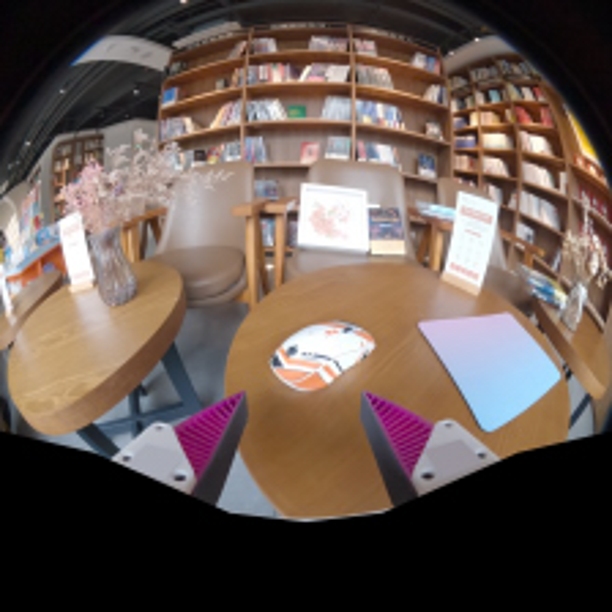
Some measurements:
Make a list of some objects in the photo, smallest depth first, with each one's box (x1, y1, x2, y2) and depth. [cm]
- white orange computer mouse: [270, 320, 374, 391]; 24.3 cm
- glass vase: [87, 227, 137, 306]; 34.7 cm
- white sign stand: [443, 191, 500, 295]; 39.5 cm
- dark book: [369, 208, 404, 254]; 91.5 cm
- framed picture: [298, 183, 369, 251]; 92.8 cm
- brown leather chair: [284, 158, 415, 281]; 94.0 cm
- brown leather chair: [150, 161, 268, 309]; 100.4 cm
- dark book: [418, 153, 437, 178]; 160.1 cm

